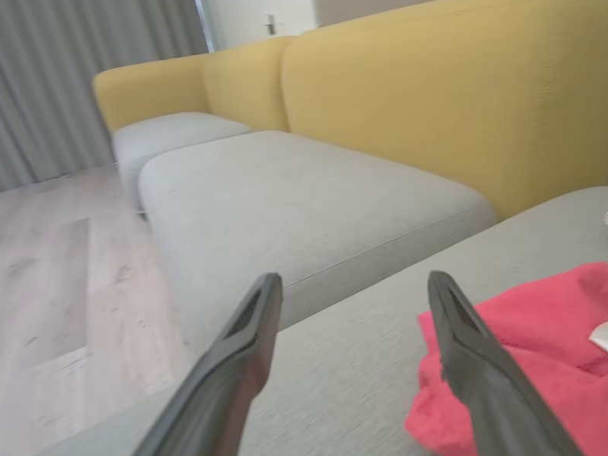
Question: The spot at <450, 251> is how far from the camera in cm? Tell me briefly.
Answer: It's roughly 45.0 cm from the lens.

Question: the spot at <459, 31> further from lens than the spot at <270, 262>
Answer yes or no.
Answer: Yes.

Question: Please give distance of the spot at <270, 262> from the spot at <91, 146>. (in cm) Tell me briefly.
Answer: It comes to 312.4 cm.

Question: Range to the spot at <586, 0> in cm? Tell me briefly.
Answer: I'd say 57.8 cm.

